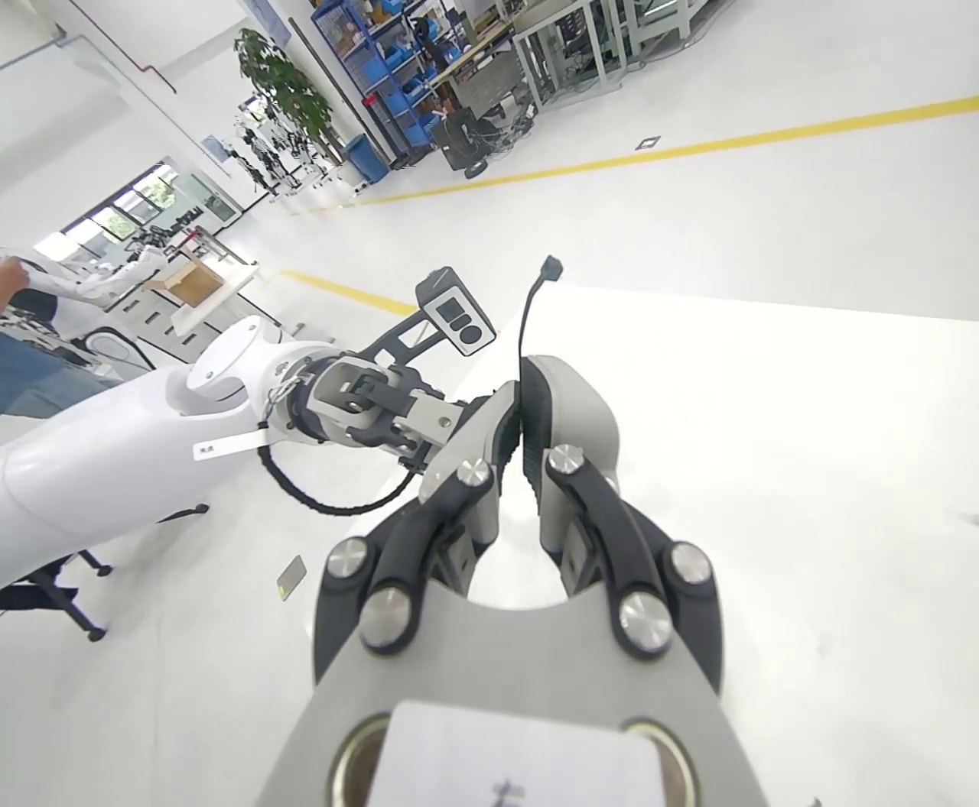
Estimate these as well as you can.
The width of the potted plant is 0.54 metres.
